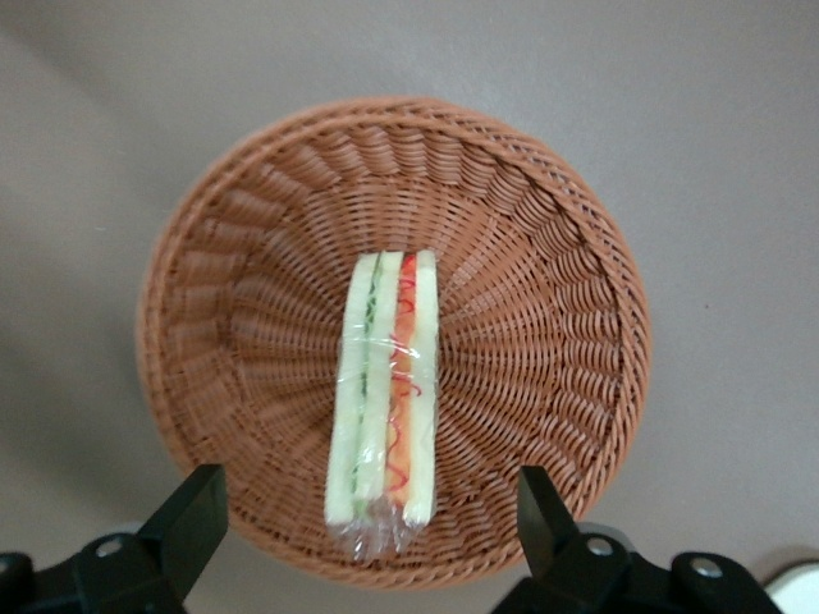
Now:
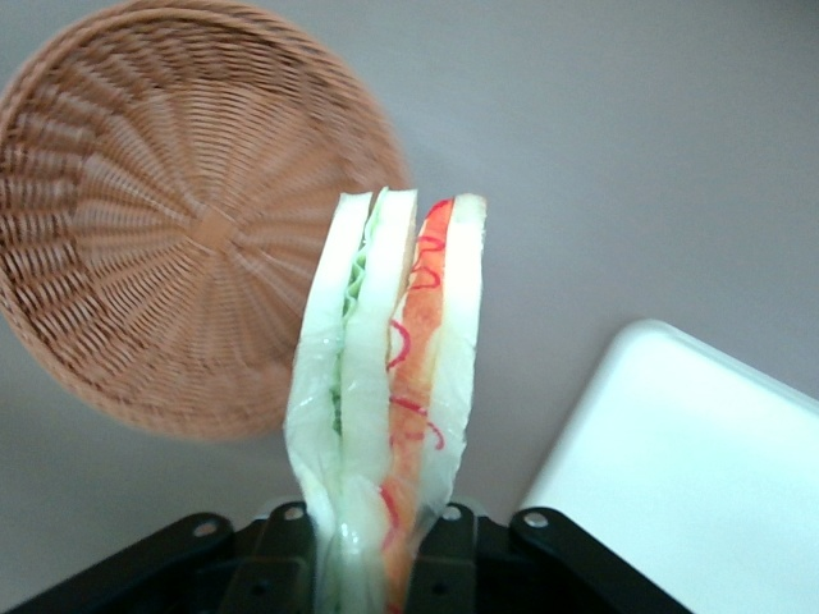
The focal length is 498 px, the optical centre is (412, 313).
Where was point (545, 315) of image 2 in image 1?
[710, 515]
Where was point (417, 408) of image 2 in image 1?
moved
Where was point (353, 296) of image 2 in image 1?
moved
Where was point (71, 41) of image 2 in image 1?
[308, 128]
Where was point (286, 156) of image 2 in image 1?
[492, 288]
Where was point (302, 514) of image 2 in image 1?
on the gripper
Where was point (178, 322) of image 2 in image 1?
[319, 430]
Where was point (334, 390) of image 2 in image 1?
moved
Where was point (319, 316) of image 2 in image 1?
moved
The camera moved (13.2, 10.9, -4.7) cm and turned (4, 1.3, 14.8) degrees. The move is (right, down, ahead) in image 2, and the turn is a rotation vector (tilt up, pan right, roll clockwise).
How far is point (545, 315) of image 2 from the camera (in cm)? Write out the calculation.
In image 1: (710, 515)
Lens distortion: small
With the camera's turn undone = (710, 515) rotated by (-4, -1.3, -14.8) degrees = (749, 469)
Parallax in x = 749 - 545 = 204 px
Pixels from centre = 749 - 412 = 337 px
Depth = (focal length · move right - pixels from centre · move ahead) / parallax = (498 · 13.2 - 337 · (-4.7)) / 204 = (6573.6 - (-1583.9)) / 204 = 8157.5 / 204 = 40.0 cm
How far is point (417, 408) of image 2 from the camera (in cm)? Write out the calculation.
In image 1: it moved, so can't triangulate
Estimated depth ≈ 11.5 cm
